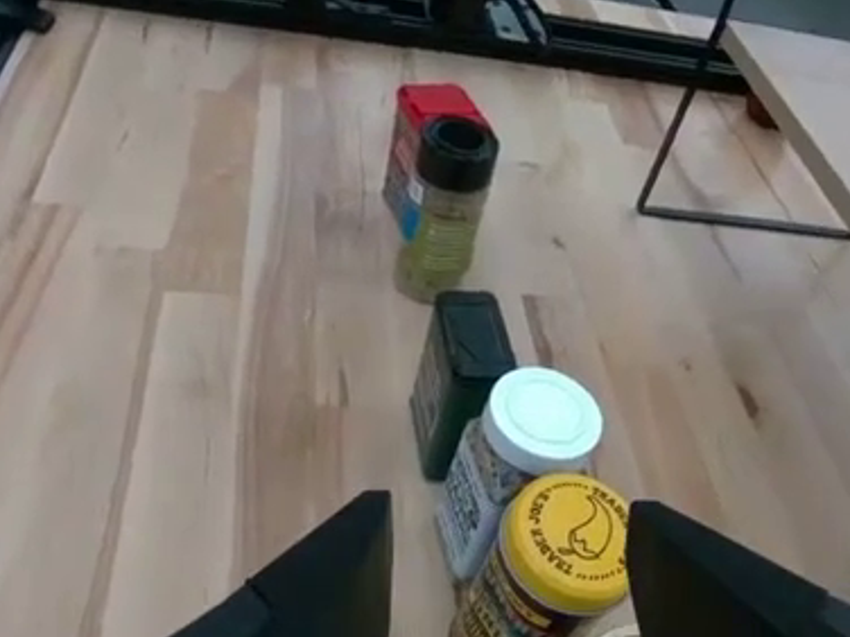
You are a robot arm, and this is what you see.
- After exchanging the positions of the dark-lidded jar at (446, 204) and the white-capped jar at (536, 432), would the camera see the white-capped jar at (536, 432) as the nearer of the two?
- no
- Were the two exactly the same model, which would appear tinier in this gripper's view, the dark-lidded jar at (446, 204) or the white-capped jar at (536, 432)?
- the dark-lidded jar
